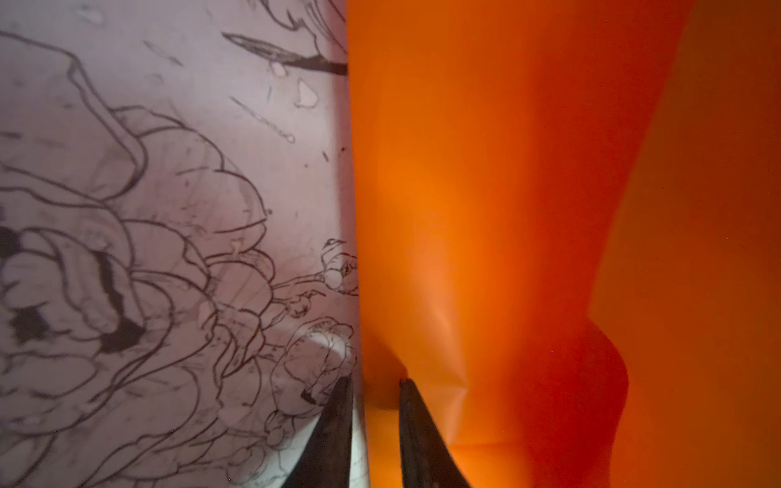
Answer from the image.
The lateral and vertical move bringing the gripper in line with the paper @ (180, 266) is 5 cm to the left and 5 cm up.
